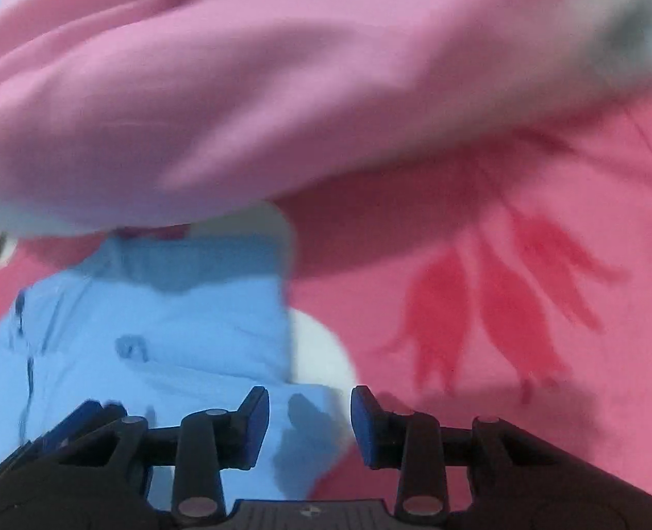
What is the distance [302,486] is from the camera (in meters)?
0.167

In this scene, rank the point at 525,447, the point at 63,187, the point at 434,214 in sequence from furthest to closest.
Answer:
the point at 434,214 → the point at 63,187 → the point at 525,447

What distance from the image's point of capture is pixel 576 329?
5.96 inches

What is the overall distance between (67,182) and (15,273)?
0.993 feet

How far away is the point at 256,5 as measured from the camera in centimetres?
11.5

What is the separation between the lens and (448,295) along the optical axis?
180 millimetres

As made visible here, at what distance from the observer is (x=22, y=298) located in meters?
0.307

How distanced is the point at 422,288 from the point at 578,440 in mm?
107

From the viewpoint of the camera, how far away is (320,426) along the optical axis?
0.176 meters

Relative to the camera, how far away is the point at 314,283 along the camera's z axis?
0.673 ft

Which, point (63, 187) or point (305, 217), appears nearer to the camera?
point (63, 187)

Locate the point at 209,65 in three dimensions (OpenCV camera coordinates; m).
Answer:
(-0.039, -0.070, 0.117)

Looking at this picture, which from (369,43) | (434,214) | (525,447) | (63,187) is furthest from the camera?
(434,214)

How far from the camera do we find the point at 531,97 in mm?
164

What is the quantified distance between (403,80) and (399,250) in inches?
3.70

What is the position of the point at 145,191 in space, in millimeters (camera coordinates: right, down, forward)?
(-80, -35, 159)

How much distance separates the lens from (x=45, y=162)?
5.30 inches

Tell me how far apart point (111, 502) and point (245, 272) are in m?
0.175

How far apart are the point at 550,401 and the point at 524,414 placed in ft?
0.045

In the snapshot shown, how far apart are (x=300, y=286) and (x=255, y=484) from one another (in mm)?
108

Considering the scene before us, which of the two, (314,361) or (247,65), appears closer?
(247,65)

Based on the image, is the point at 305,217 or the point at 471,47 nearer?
the point at 471,47

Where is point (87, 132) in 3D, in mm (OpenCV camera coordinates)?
(-93, -55, 127)
